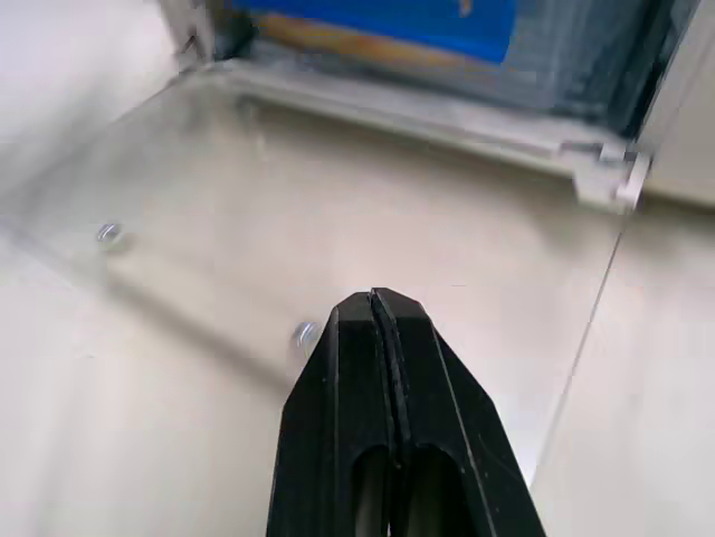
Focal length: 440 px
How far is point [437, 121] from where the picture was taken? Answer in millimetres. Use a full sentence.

The range from the camera to point [437, 121] is 192 millimetres.

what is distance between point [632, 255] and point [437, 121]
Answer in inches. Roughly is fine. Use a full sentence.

Going straight from point [632, 255] to point [437, 121] covers 4 inches.

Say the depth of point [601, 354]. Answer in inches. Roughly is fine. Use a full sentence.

Relative to the camera, point [601, 354] sits at a depth of 6 inches.

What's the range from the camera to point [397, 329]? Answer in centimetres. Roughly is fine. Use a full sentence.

Point [397, 329] appears at a camera distance of 7 centimetres.

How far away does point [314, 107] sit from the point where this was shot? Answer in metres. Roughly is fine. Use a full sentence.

From the lens, point [314, 107] is about 0.23 metres away.

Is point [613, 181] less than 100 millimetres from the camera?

nope

